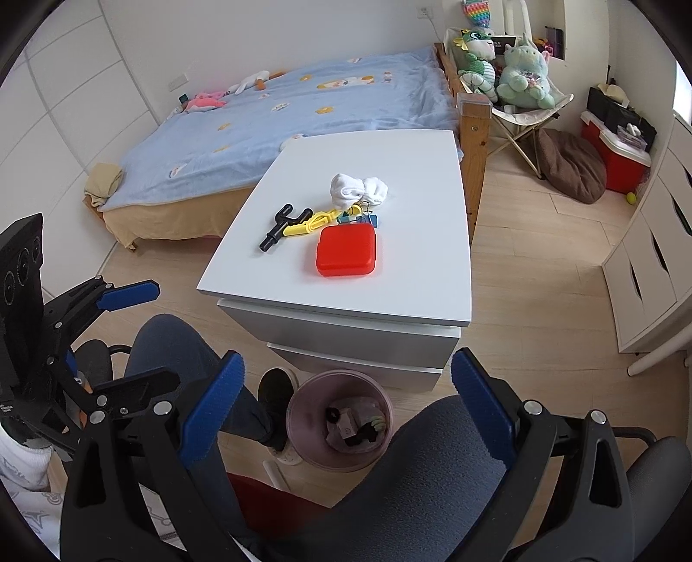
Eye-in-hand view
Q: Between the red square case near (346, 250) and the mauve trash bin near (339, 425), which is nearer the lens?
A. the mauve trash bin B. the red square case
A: B
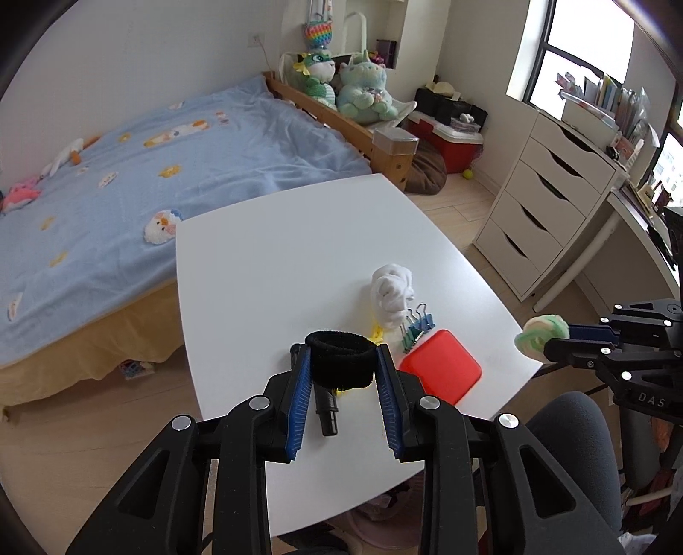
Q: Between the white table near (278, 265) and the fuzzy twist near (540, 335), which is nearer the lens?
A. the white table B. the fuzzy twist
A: B
